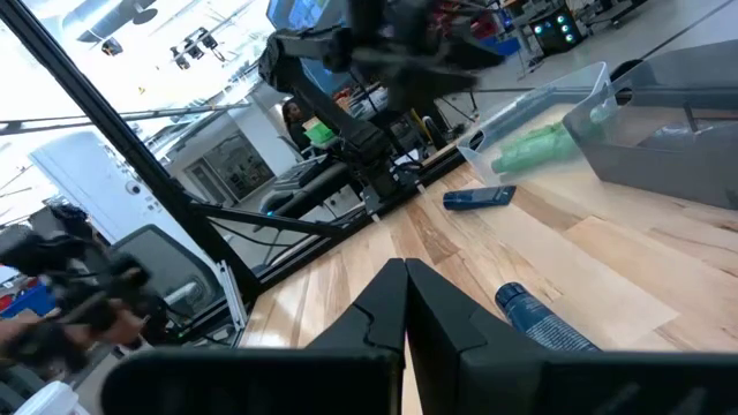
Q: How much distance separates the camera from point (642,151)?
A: 343 mm, roughly.
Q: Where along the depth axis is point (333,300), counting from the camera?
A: The depth is 566 mm.
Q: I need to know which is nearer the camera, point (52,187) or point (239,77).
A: Point (52,187), by the look of it.
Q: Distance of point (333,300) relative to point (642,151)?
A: It's about 425 mm.
